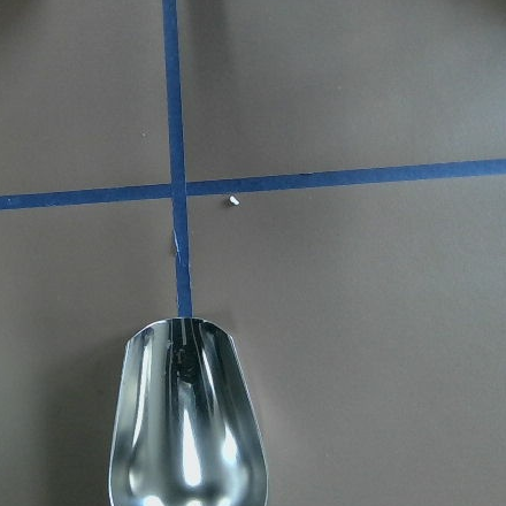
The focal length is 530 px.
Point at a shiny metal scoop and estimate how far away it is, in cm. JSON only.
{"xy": [189, 466], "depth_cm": 33.8}
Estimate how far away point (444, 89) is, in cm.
36.1
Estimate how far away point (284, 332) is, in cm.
36.3
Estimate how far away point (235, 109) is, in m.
0.37
